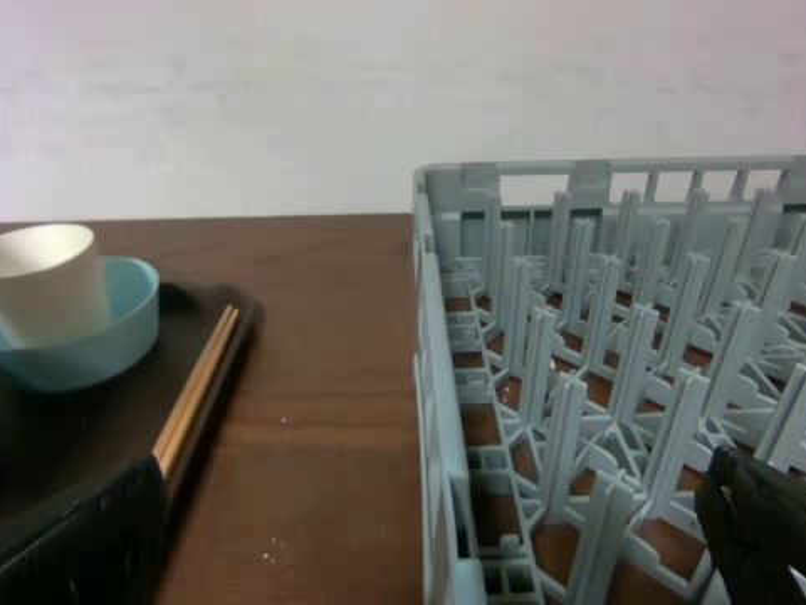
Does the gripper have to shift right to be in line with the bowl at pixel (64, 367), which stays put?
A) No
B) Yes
A
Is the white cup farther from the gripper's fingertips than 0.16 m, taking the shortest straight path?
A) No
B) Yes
B
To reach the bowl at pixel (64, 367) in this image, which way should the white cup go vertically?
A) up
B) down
B
